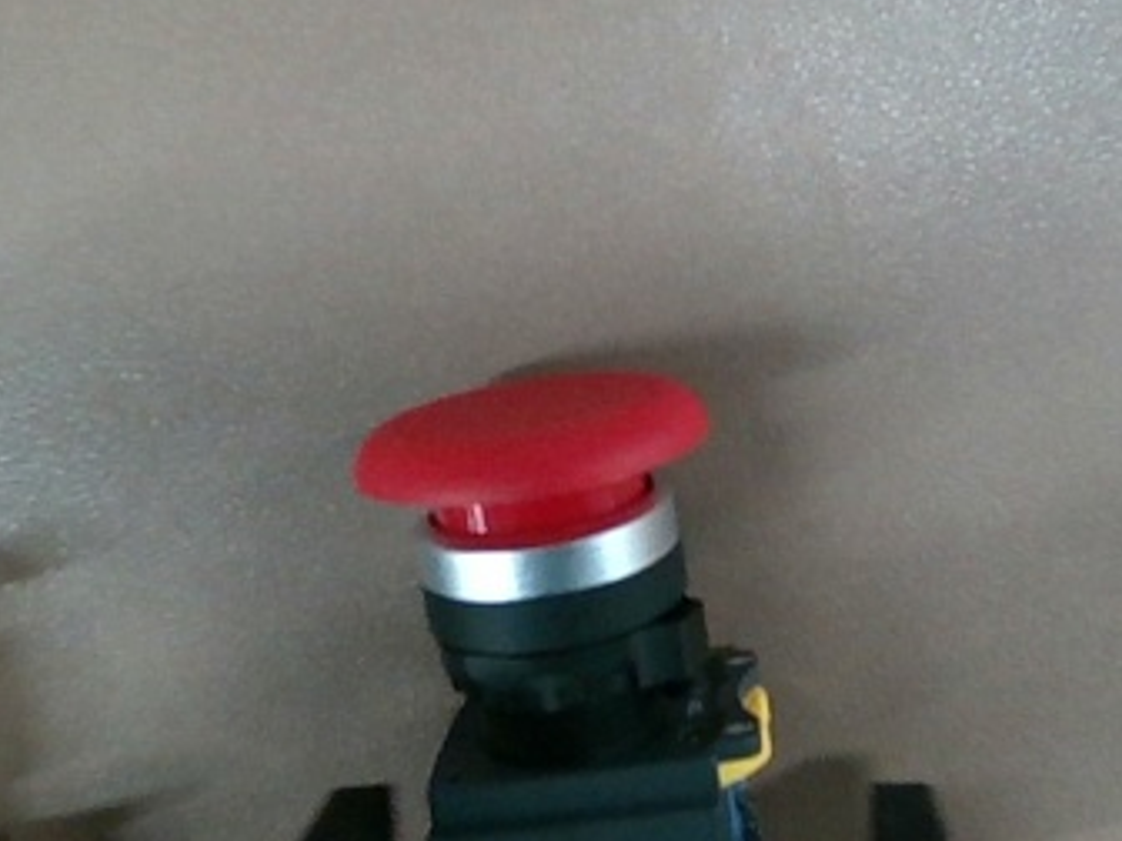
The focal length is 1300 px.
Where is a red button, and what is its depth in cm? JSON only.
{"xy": [519, 458], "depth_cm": 13.5}
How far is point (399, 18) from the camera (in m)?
0.157
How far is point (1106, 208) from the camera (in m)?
0.159
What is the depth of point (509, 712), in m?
0.143
